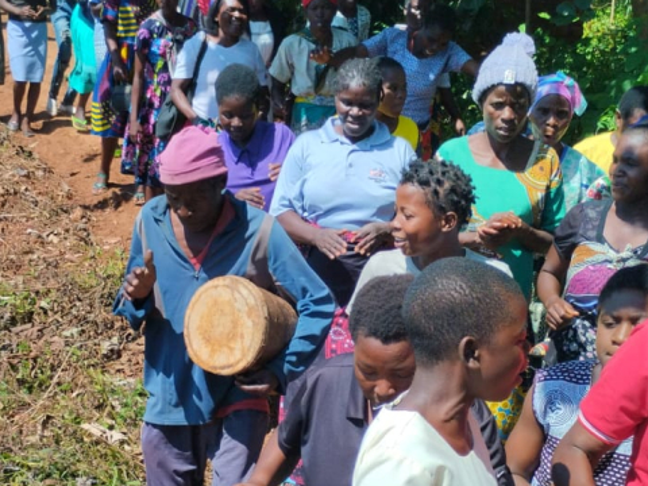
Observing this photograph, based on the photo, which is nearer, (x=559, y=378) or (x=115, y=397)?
(x=559, y=378)

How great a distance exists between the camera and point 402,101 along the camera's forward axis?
20.1ft

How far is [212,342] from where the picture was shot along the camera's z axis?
4042mm

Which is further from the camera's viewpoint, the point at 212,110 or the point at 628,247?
the point at 212,110

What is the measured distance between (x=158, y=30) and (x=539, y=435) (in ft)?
17.7

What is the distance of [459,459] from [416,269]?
1.82 m

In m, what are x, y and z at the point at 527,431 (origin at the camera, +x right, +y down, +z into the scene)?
(0.65, 0.60, 3.39)

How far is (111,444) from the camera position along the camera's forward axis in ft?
18.9

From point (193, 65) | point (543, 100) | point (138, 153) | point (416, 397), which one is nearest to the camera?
point (416, 397)

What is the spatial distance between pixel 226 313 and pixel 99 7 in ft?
20.5

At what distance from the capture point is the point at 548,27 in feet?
32.4

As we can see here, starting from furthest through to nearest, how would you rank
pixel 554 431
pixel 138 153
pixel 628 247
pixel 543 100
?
pixel 138 153 → pixel 543 100 → pixel 628 247 → pixel 554 431

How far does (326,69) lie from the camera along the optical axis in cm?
705

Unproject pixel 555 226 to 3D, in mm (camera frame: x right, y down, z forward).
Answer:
(1097, -80, 5016)

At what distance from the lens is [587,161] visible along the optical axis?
537cm

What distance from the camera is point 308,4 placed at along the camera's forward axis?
7061mm

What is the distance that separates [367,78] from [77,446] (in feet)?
8.17

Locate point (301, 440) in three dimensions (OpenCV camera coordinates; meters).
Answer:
(-0.07, 0.61, 3.28)

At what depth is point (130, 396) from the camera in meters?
6.25

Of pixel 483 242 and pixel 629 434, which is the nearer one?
pixel 629 434

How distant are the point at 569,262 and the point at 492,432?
5.81 feet

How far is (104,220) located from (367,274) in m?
5.44

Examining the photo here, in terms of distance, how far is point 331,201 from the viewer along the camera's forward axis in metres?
5.07
